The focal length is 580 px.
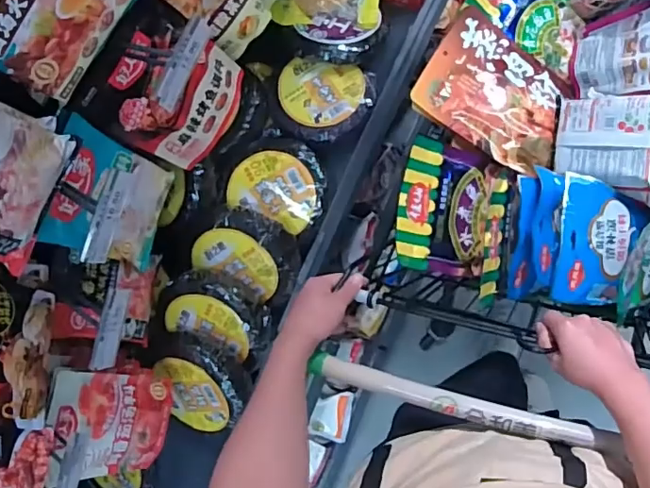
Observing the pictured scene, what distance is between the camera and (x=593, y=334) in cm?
59.6

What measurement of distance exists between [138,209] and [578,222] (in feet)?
2.09

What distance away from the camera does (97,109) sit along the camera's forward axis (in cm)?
70.6

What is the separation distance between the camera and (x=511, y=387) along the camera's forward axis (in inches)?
35.69

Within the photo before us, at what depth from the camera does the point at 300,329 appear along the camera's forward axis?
0.66 m

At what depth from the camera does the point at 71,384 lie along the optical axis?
742mm

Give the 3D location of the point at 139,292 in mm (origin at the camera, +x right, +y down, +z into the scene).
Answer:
(-300, 80, 898)

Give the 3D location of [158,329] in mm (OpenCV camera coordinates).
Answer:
(-305, 156, 1015)

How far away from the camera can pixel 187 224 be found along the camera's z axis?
1.02m

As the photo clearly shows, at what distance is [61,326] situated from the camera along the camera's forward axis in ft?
2.41

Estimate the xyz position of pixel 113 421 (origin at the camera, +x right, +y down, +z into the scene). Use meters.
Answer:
(-0.326, 0.267, 0.809)

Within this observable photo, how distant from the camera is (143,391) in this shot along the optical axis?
86.3cm

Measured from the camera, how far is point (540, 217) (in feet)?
2.48

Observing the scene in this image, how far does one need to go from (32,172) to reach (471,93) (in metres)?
0.63

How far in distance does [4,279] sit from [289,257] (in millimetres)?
492
